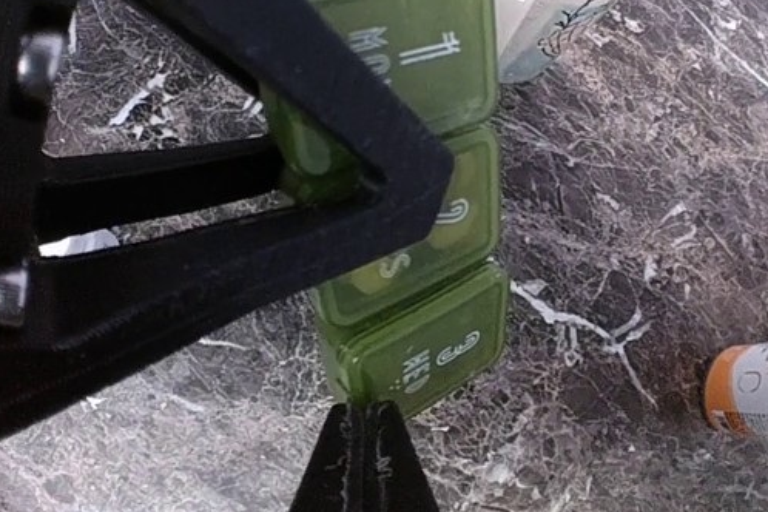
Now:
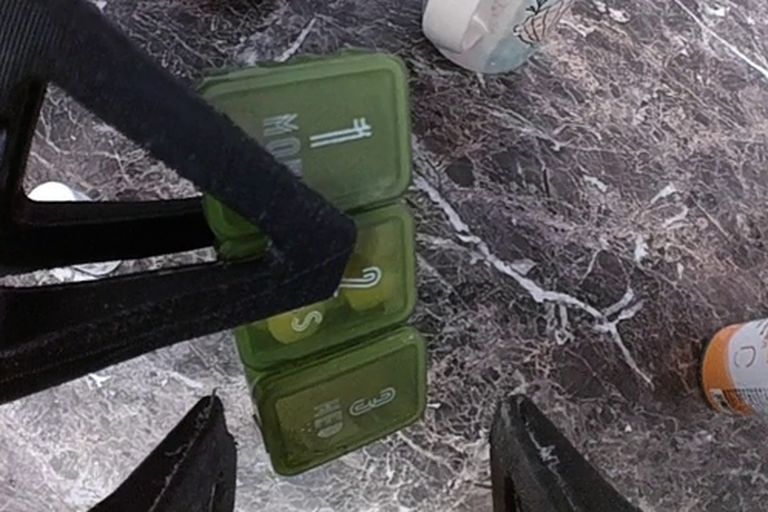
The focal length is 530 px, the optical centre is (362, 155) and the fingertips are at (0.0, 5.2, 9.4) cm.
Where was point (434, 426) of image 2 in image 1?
[442, 449]
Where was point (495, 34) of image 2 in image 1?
[518, 46]
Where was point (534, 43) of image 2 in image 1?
[554, 56]
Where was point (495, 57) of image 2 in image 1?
[514, 68]
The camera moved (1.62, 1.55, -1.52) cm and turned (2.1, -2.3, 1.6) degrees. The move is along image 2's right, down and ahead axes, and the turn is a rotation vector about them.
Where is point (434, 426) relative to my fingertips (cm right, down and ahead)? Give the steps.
In image 1: (442, 449)
Lens distortion: too large to triangulate
Depth ≈ 22.9 cm
Right of the camera ≈ 3.4 cm
Down from the camera ≈ 12.9 cm
Offset = (right, down, depth) - fingertips = (3.4, 12.9, 22.9) - (0.0, 5.2, 9.4) = (3.4, 7.7, 13.5) cm
Would closing now pinch that exact spot? no
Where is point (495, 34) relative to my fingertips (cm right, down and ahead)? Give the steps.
In image 1: (518, 46)
Lens distortion: small
Corrected for the turn = (518, 46) rotated by (-2.1, 2.3, -1.6) degrees = (537, 60)
Disparity in x = 537 - 495 = 42 px
Pixels from centre = 537 - 362 = 175 px
Depth = (focal length × move right - pixels from centre × move ahead) / disparity = (530 × 1.62 - 175 × (-1.52)) / 42 = (858.6 - (-266)) / 42 = 1124.6 / 42 = 26.8 cm
Right of the camera ≈ 7.0 cm
Down from the camera ≈ -6.3 cm
Offset = (right, down, depth) - fingertips = (7.0, -6.3, 26.8) - (0.0, 5.2, 9.4) = (7.0, -11.5, 17.4) cm
Would closing now pinch that exact spot? no
